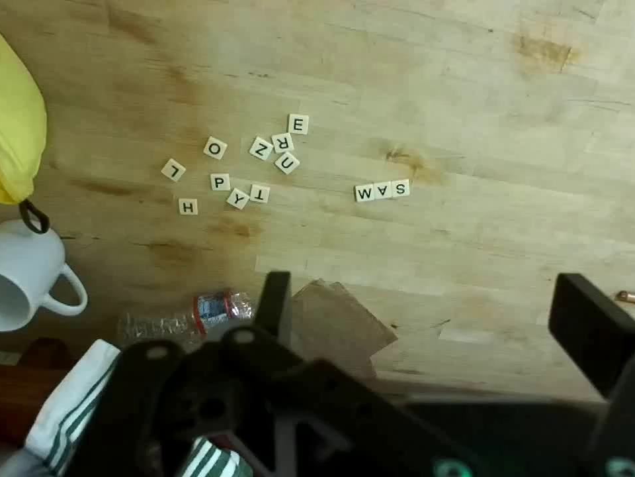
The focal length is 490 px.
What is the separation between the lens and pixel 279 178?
20.00 inches

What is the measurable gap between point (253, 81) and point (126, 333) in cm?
31.9

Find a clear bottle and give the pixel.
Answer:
[218,310]

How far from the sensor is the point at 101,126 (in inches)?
18.71

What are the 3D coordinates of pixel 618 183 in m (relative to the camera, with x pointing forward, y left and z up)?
(0.513, -0.322, 0.059)

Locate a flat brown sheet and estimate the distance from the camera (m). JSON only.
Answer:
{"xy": [337, 330], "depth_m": 0.624}

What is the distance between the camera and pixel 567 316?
14.8 cm

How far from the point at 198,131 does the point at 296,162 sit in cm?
10.1

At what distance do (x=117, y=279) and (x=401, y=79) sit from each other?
0.392m

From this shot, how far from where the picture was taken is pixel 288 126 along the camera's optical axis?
475 mm

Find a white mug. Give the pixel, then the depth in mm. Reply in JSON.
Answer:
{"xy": [10, 271], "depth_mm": 455}

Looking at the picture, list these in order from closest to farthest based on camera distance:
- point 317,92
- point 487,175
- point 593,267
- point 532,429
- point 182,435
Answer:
point 532,429 → point 182,435 → point 317,92 → point 487,175 → point 593,267

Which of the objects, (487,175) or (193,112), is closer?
(193,112)

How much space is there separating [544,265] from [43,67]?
566 millimetres

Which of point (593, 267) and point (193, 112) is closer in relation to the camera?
point (193, 112)

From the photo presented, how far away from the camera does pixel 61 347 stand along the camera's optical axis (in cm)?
54.5

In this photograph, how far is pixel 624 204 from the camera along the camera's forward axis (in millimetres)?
527

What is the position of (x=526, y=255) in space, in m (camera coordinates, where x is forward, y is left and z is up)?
(0.565, -0.246, -0.020)

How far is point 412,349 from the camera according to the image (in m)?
0.648

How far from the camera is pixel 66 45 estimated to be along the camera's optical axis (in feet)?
1.427
